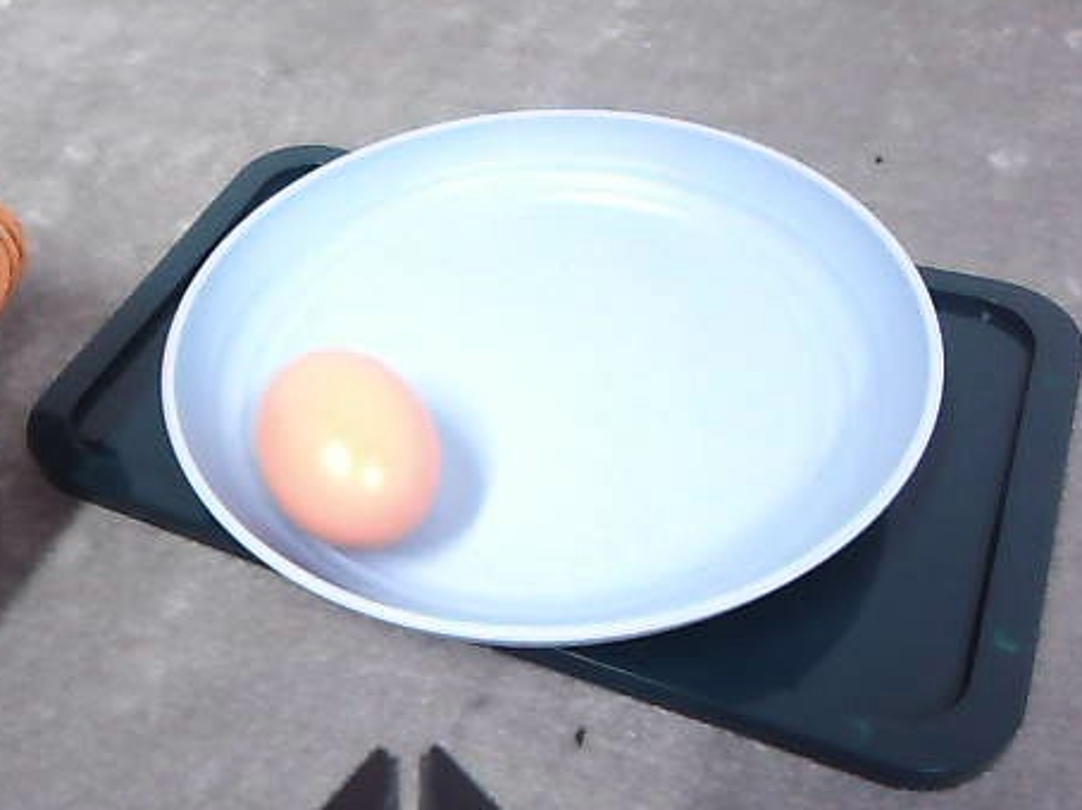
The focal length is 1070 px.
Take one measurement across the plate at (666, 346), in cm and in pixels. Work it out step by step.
Actual span ≈ 19.1 cm
Edges: (163, 378), (940, 378)
Span in the image = 940 - 163 = 777 px
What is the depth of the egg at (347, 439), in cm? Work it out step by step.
Actual span ≈ 4.8 cm
Edges: (347, 351), (347, 546)
Span in the image = 546 - 351 = 195 px
Distance from the camera = focal length × actual span / span in the image = 1070 × 4.8 / 195 = 26.3 cm
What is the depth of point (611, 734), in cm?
24.5
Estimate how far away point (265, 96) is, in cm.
42.0
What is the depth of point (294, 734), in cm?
25.2
